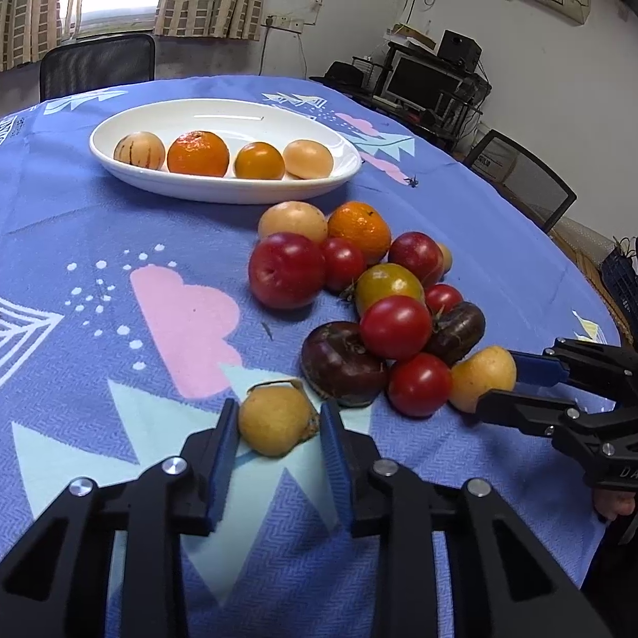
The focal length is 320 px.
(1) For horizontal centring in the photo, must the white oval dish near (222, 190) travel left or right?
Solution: right
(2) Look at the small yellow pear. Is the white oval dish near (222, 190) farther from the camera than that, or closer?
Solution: farther
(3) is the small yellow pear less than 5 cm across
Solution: Yes.
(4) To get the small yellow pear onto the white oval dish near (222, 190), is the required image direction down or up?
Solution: up
